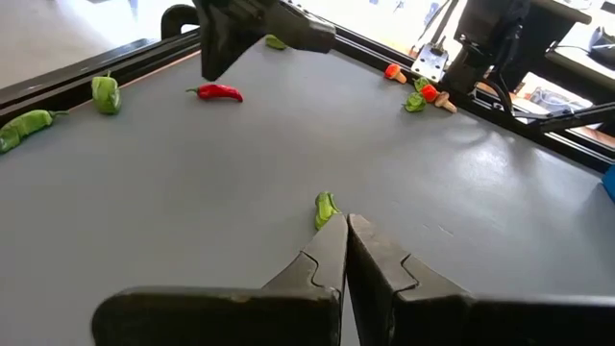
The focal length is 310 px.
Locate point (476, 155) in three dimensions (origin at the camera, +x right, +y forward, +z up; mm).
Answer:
(228, 426, 29)

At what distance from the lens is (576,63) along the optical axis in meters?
0.674

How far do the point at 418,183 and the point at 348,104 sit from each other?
15.0 centimetres

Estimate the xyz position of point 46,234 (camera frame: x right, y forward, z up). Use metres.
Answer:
(-0.181, 0.211, -0.040)

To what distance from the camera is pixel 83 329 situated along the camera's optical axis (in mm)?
181

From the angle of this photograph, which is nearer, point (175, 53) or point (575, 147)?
point (175, 53)

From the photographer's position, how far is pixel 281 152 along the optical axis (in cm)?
32.8

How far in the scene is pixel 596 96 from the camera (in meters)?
0.676

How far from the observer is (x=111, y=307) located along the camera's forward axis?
0.115 feet

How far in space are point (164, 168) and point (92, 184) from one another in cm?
5.5

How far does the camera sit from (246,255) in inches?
9.42

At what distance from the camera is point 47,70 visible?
154.0cm

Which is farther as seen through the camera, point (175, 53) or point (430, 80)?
point (430, 80)

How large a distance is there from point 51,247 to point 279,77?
318mm

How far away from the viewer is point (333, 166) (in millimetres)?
334

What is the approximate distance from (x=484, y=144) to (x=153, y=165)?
17.13 inches

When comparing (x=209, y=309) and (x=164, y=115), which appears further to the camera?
(x=164, y=115)
